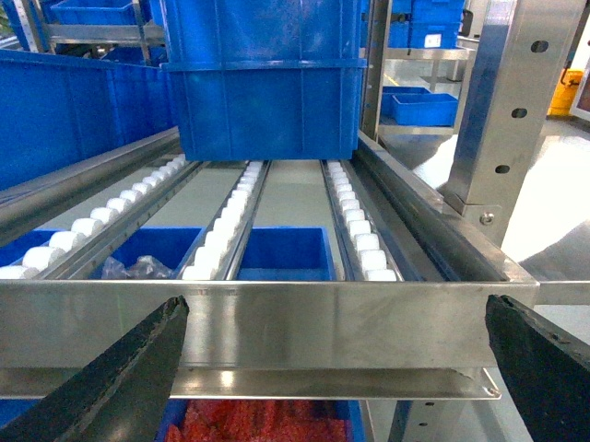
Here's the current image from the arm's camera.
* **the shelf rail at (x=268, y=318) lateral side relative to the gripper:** left
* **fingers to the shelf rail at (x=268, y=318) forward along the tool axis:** 100 mm
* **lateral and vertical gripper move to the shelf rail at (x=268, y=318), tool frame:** left by 32 mm; down by 98 mm
